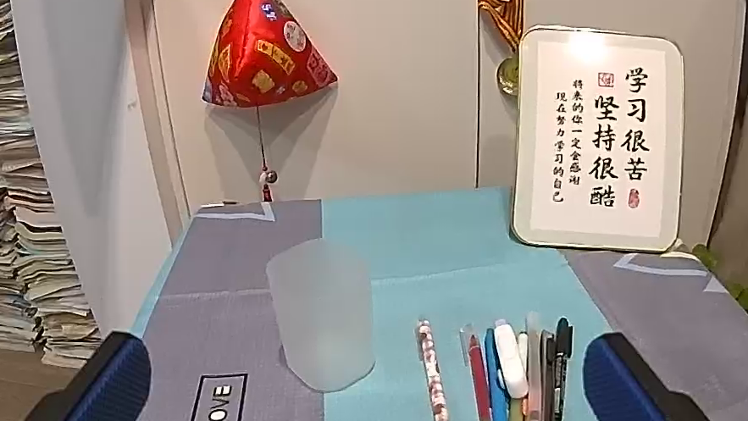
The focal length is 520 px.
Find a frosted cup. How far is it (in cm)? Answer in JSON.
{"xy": [321, 307], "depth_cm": 33.7}
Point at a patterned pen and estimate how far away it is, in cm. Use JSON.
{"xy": [424, 329], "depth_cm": 42.4}
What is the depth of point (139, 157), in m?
0.79
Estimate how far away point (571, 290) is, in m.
0.47
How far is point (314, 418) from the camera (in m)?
0.35
